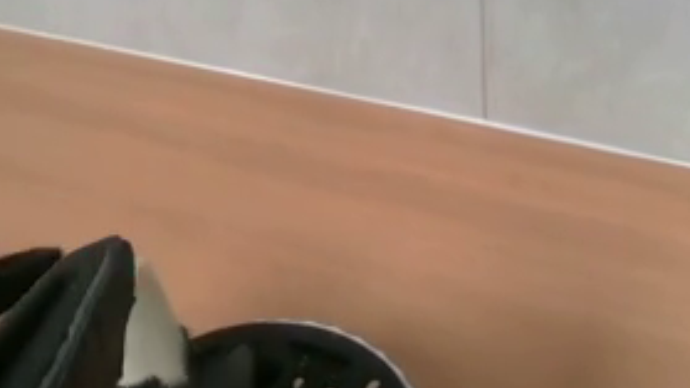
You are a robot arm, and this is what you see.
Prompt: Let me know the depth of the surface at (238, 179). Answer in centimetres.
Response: The surface at (238, 179) sits about 84.3 cm away.

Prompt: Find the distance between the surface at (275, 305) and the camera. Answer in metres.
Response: Roughly 0.686 m.

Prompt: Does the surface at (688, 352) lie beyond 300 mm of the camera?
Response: yes

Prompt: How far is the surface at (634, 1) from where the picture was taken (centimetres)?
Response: Depth: 69.6 cm.

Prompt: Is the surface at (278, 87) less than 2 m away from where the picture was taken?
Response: yes

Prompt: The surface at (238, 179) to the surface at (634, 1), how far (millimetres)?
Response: 412 mm

